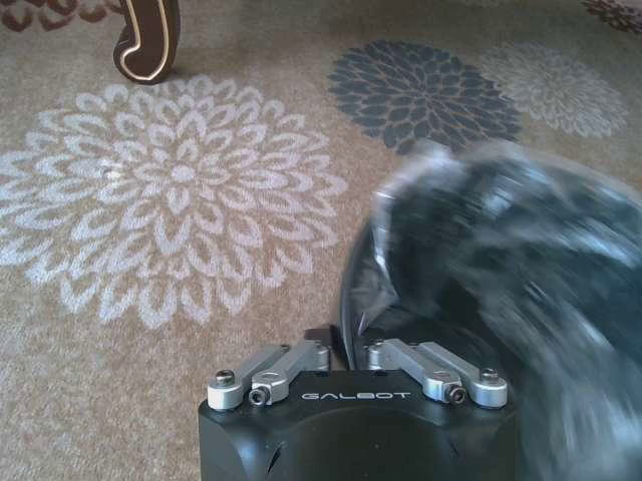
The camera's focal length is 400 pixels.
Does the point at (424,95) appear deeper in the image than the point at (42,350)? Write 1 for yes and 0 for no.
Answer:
1
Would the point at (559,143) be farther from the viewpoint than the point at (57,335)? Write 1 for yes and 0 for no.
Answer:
1
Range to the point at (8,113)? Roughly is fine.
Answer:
54 centimetres
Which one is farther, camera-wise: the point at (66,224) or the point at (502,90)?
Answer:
The point at (502,90)
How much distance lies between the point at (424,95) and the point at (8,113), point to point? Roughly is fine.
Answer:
67 centimetres
